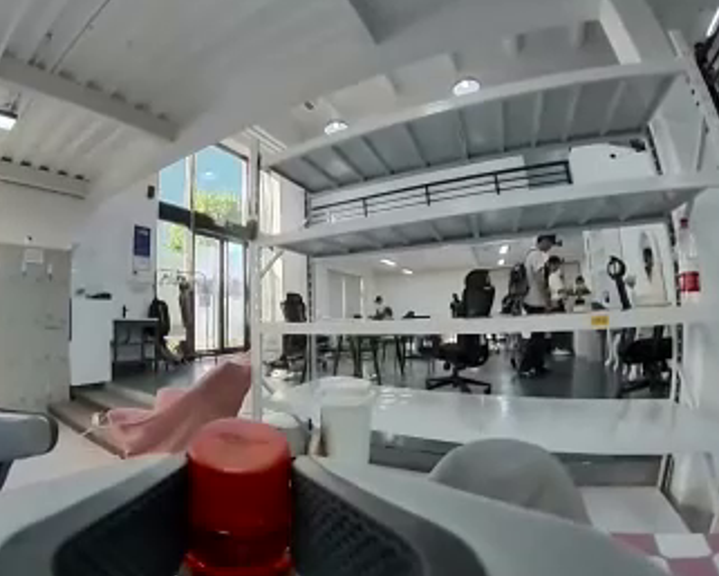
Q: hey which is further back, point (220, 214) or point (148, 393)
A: point (220, 214)
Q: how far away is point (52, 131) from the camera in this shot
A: 2.16 meters
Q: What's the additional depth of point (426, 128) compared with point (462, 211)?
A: 0.21 meters
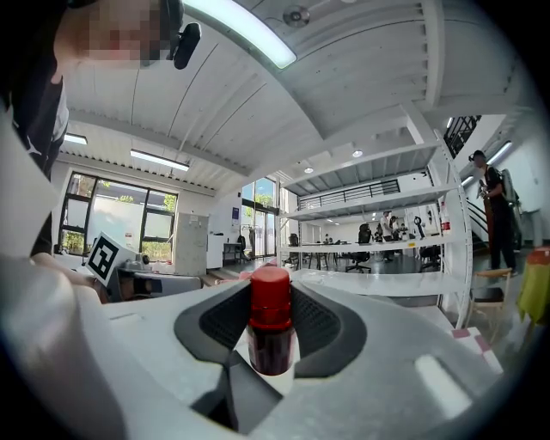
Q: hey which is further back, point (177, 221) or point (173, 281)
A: point (177, 221)
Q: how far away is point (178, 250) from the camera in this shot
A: 2.95 meters
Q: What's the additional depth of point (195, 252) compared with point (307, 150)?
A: 1.15 meters
